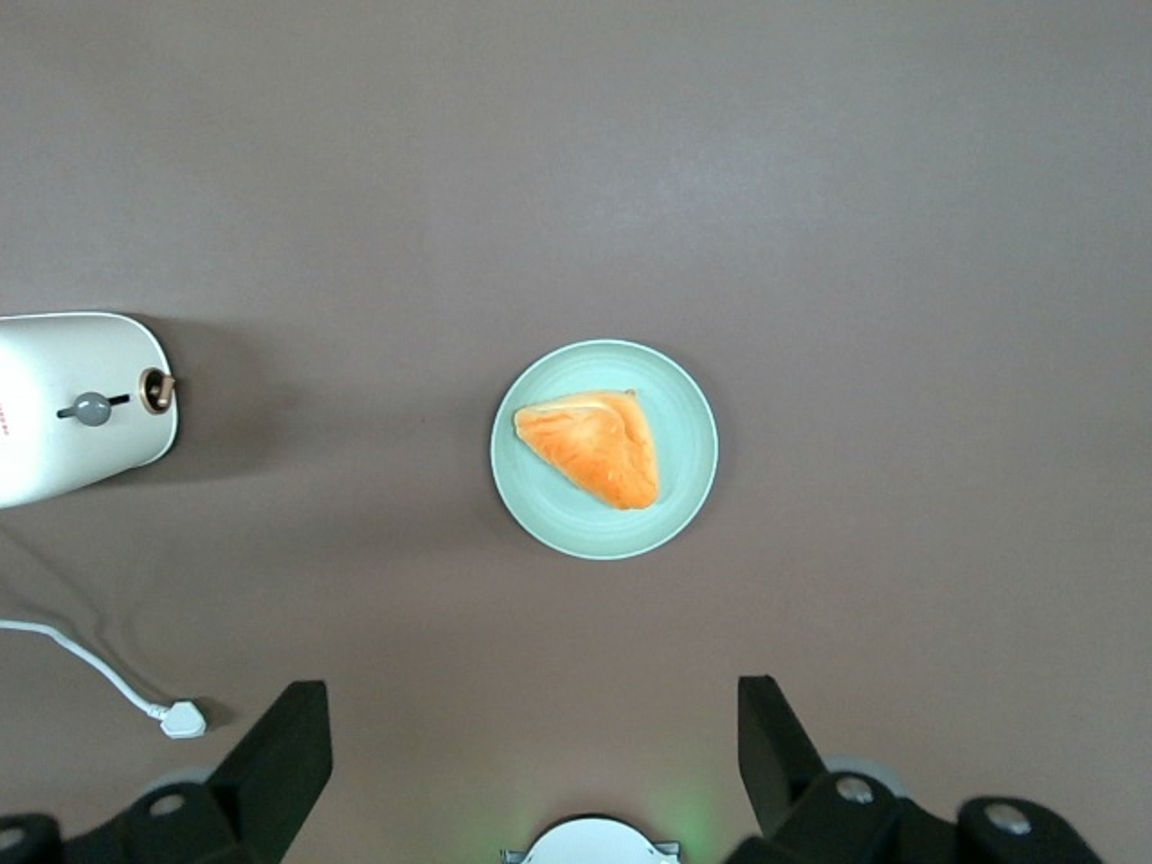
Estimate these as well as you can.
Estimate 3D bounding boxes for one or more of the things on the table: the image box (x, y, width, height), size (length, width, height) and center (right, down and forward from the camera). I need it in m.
1. light green plate: [491, 340, 227, 220]; [0.198, 0.193, 0.015]; [0.026, 0.017, 0.625] m

